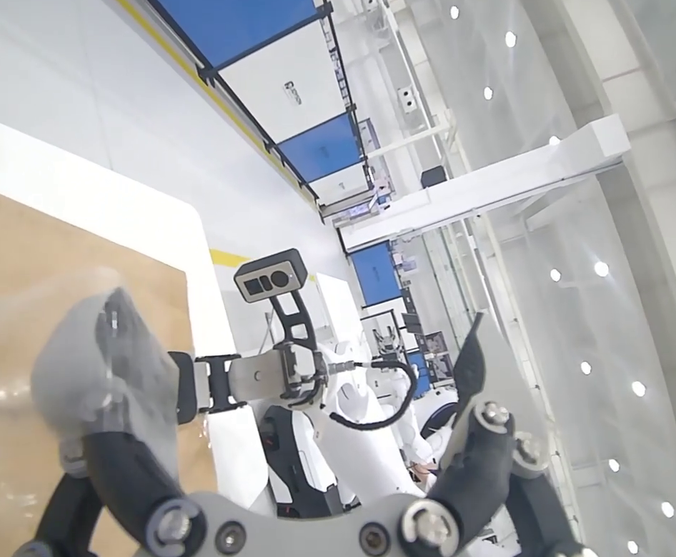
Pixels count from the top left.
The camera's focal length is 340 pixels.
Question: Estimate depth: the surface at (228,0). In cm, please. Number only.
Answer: 224.9

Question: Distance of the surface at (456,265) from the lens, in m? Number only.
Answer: 7.060

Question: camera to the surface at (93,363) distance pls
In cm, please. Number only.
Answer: 7.1

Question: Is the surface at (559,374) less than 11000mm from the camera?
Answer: yes

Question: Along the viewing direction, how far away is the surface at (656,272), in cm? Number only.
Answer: 460.8

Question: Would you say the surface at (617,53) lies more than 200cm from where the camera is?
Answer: yes

